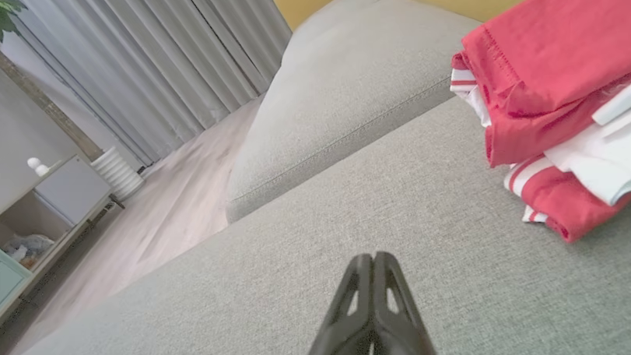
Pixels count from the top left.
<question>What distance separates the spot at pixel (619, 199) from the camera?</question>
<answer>approximately 144 mm</answer>
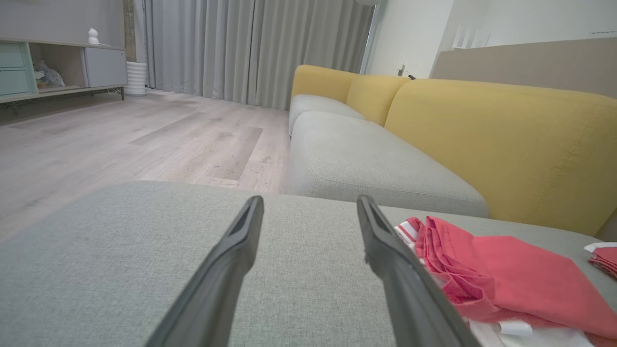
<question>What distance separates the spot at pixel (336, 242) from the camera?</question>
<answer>approximately 292 mm</answer>
